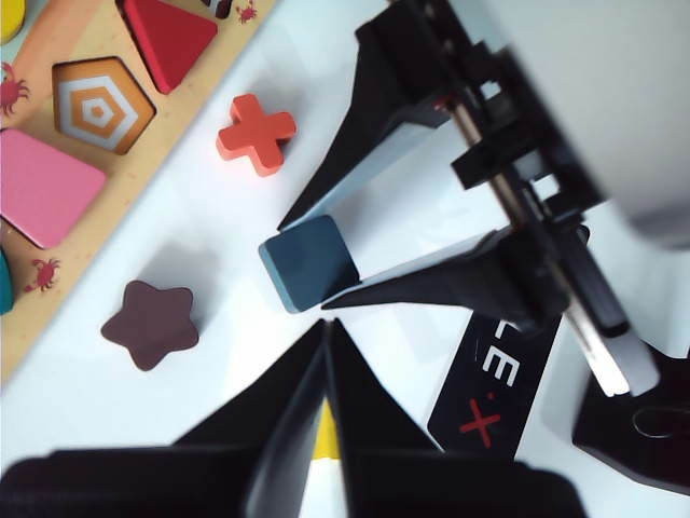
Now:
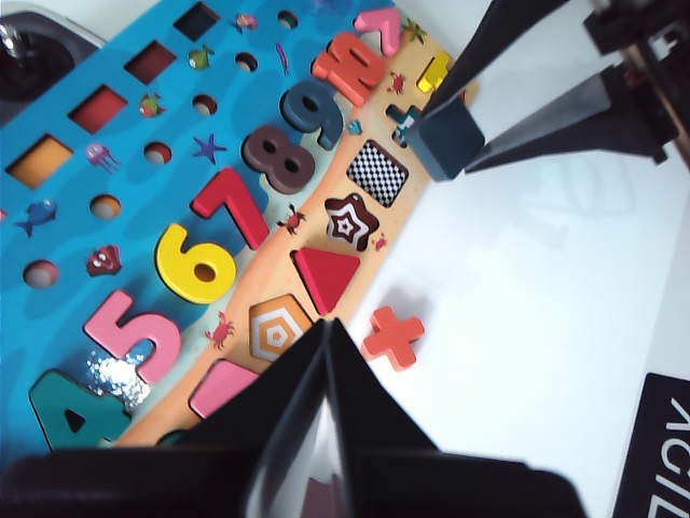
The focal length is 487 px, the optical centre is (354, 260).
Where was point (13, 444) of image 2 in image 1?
out of view
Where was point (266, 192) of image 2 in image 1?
out of view
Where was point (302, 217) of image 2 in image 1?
out of view
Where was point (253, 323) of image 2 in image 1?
[61, 89]
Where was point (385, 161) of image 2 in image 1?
out of view
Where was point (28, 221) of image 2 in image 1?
out of view
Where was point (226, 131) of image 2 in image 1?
out of view
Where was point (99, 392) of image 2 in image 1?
out of view
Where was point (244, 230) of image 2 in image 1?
out of view
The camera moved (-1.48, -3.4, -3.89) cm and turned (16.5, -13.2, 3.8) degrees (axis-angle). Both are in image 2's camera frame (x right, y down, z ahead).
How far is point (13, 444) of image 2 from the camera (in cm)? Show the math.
In image 1: out of view, so can't triangulate
Estimated depth ≈ 20.3 cm
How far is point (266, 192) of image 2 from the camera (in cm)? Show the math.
In image 1: out of view, so can't triangulate
Estimated depth ≈ 28.1 cm
